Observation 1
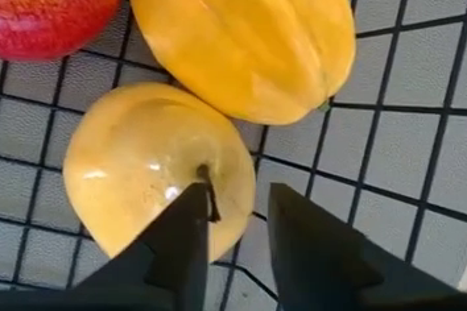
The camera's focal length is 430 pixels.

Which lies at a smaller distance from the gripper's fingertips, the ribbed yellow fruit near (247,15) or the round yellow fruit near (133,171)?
The round yellow fruit
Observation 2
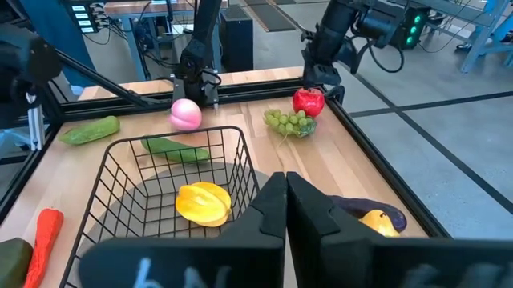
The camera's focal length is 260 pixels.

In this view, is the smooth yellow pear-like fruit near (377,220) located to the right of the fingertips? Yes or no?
Yes
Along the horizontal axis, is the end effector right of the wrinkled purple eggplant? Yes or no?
No
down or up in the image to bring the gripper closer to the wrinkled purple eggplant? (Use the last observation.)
Down
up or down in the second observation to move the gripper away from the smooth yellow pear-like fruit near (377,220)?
Up
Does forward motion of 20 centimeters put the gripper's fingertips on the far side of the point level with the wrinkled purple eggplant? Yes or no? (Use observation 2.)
No
